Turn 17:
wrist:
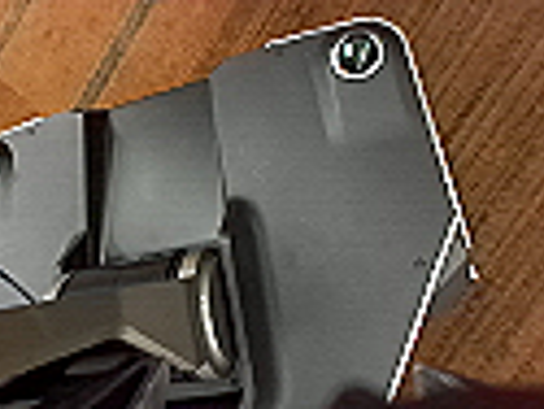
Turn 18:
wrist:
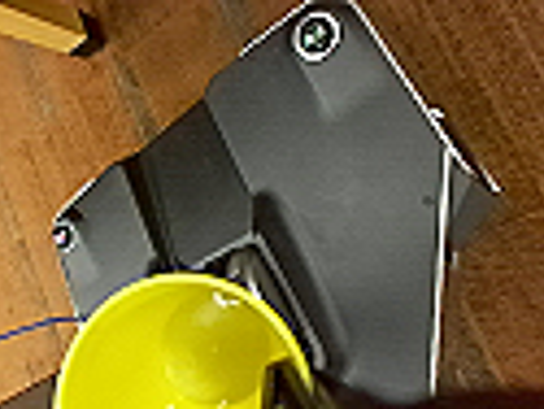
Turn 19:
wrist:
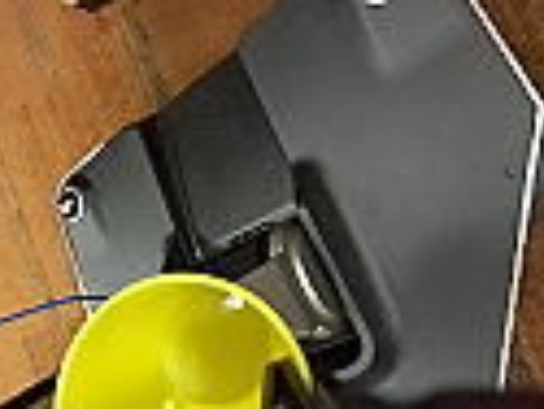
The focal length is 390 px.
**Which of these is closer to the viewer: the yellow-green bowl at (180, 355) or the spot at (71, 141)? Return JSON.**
{"answer": "yellow-green bowl at (180, 355)"}

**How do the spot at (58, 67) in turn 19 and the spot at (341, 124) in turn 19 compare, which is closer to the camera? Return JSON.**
{"answer": "spot at (341, 124) in turn 19"}

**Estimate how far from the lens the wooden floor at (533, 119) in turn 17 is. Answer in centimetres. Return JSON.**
{"answer_cm": 64.2}

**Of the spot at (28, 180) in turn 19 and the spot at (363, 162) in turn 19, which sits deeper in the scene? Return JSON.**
{"answer": "spot at (28, 180) in turn 19"}

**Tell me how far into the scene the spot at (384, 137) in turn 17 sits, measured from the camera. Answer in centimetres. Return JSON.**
{"answer_cm": 42.3}

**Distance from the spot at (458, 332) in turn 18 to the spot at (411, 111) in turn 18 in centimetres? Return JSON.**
{"answer_cm": 44.9}

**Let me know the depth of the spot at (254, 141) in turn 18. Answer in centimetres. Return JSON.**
{"answer_cm": 50.8}

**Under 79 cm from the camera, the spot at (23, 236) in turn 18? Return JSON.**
{"answer": false}

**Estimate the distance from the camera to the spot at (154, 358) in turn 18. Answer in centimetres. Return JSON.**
{"answer_cm": 15.7}

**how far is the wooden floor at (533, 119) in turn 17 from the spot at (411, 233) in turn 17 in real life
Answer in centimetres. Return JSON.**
{"answer_cm": 39.0}

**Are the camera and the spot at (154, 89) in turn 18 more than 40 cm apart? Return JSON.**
{"answer": true}

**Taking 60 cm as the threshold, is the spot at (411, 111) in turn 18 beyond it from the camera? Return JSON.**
{"answer": false}

